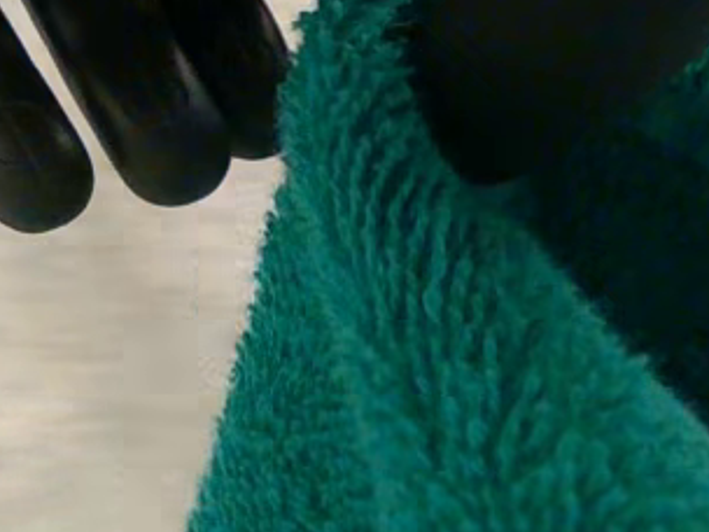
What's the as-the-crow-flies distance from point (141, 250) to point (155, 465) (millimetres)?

Close to 143 mm.

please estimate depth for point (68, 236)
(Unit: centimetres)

Approximately 59.2 cm.

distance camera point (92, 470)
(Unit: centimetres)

It's 56.8 cm away.

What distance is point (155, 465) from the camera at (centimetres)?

Somewhere near 59.0 cm.

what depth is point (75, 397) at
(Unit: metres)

I'd say 0.572 m.

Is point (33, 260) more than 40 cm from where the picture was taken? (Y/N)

Y

